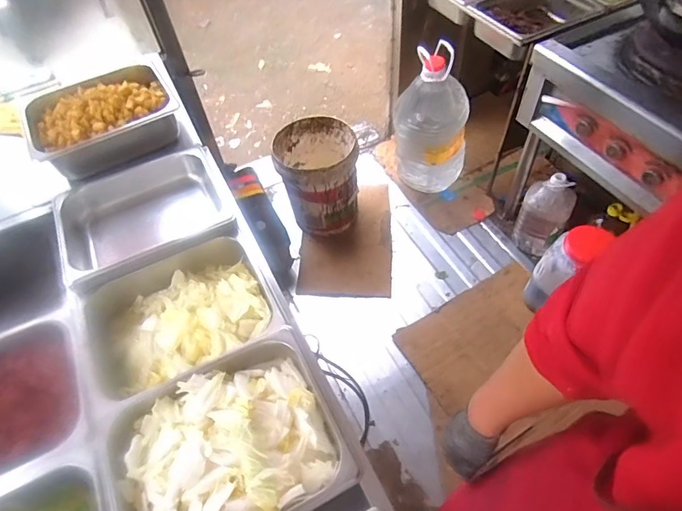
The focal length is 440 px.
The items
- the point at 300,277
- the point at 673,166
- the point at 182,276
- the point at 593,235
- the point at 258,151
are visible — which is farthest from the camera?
the point at 258,151

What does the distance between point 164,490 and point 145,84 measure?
93.2cm

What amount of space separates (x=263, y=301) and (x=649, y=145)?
99.1 centimetres

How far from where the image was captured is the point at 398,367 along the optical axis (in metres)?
1.41

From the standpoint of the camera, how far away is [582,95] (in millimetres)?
1168

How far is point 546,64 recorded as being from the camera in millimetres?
1187

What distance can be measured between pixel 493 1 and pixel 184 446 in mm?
1546

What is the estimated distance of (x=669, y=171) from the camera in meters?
1.05

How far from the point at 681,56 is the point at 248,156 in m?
2.20

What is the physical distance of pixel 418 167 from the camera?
5.848 feet

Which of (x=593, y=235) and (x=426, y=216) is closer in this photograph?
(x=593, y=235)

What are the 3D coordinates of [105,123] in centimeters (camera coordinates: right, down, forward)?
(-52.0, -29.2, 97.1)

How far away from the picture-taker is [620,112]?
1.09 metres

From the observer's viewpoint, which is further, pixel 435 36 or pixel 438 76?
pixel 435 36

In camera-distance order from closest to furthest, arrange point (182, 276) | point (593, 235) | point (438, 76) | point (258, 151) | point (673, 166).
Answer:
point (182, 276), point (673, 166), point (593, 235), point (438, 76), point (258, 151)

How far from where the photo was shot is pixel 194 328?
0.77 meters

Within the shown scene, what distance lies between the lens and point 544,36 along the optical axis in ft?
4.06

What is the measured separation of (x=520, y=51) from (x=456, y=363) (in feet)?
3.21

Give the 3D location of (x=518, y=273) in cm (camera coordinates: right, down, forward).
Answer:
(63.2, 6.4, 156.4)

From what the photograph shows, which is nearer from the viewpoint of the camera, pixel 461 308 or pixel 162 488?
pixel 162 488

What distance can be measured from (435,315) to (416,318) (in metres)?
0.07

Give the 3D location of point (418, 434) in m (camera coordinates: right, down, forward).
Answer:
(0.228, 0.528, 1.299)

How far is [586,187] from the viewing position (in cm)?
181.9
